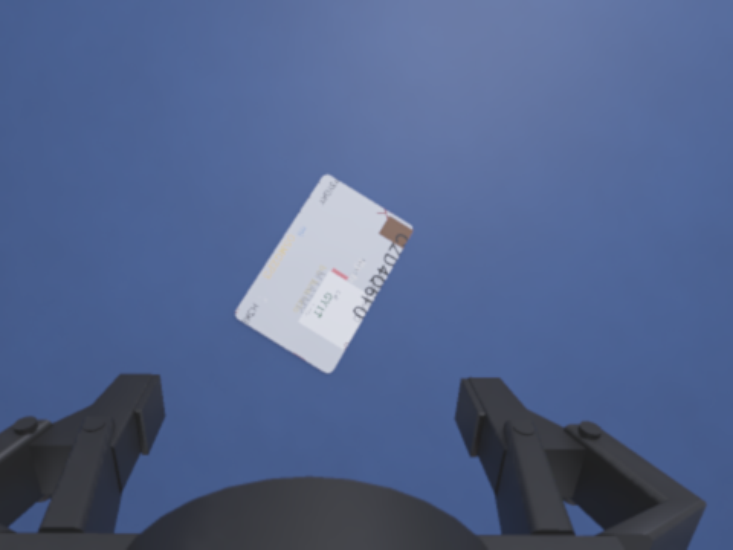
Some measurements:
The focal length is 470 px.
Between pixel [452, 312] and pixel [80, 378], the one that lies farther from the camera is pixel [452, 312].
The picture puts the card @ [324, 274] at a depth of 232 mm.
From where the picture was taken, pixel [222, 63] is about 242 mm away.
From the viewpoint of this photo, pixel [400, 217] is 247 mm away.
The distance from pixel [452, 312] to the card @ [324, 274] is 67 mm.
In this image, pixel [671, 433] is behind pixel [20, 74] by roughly 38 mm.
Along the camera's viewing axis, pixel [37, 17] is 225 mm out.
